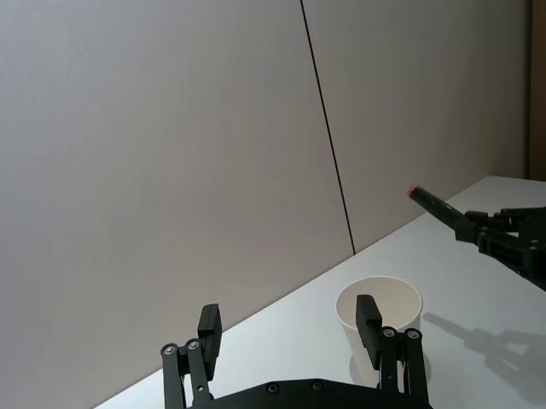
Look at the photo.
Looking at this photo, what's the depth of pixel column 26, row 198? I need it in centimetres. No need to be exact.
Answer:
37
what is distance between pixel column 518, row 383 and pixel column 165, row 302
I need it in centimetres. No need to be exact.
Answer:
43
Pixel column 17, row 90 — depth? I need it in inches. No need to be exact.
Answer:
14
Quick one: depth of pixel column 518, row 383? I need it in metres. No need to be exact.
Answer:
0.35
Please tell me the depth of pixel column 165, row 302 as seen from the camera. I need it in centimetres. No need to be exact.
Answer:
48
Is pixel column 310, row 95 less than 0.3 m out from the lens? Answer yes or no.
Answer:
no
